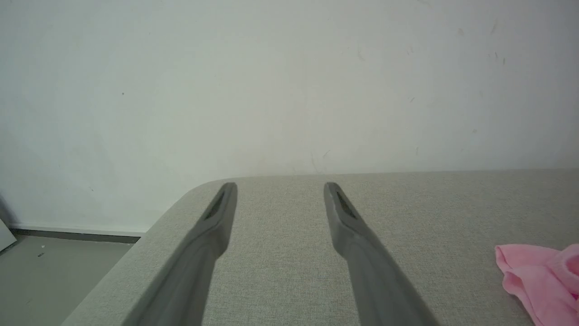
1. Do you think point (456, 229) or point (529, 41) is closer to the camera?
(A) point (456, 229)
(B) point (529, 41)
(A)
2. From where the camera sits, does point (254, 138) lie nearer than point (49, 259)?
(A) Yes
(B) No
(A)
3. Guess how far point (325, 60) is from the lens.
(A) 1062 mm
(B) 504 mm
(B)
4. In the actual world, point (49, 259) is how far from point (482, 286)?
(A) 632 mm
(B) 1272 mm
(B)
5. Out of point (426, 18) and point (482, 286), which one is the farther away?
(A) point (426, 18)
(B) point (482, 286)
(A)
6. Please compute the straight-line distance between point (529, 41) and point (456, 229).
(A) 697 mm
(B) 1481 mm
(C) 1016 mm
(D) 478 mm
(D)
7. Give an estimate of the distance between point (254, 138) and point (426, 18).
(A) 2932 mm
(B) 868 mm
(C) 1596 mm
(D) 472 mm
(D)
